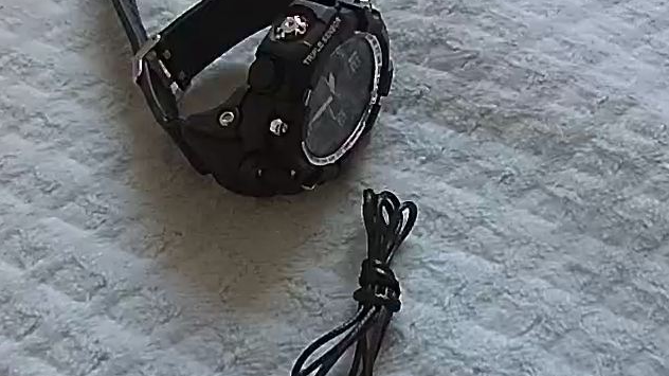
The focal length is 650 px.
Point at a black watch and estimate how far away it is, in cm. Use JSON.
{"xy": [305, 104], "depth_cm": 15.4}
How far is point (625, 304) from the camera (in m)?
0.16
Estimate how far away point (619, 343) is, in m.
0.15
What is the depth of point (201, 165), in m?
0.18
